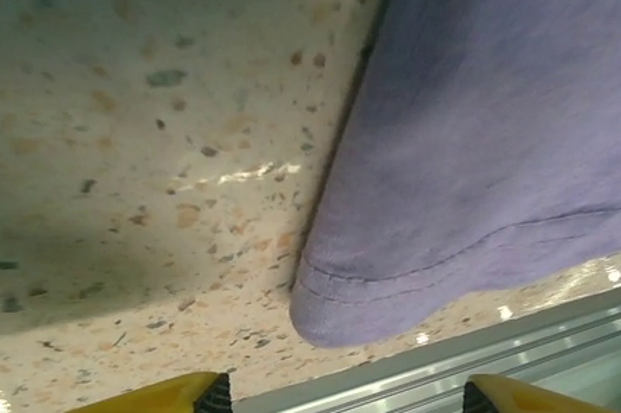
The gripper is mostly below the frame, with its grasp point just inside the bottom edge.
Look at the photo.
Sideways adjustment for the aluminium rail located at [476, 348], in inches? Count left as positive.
-1.9
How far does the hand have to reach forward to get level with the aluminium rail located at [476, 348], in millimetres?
84
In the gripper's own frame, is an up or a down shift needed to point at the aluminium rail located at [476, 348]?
down
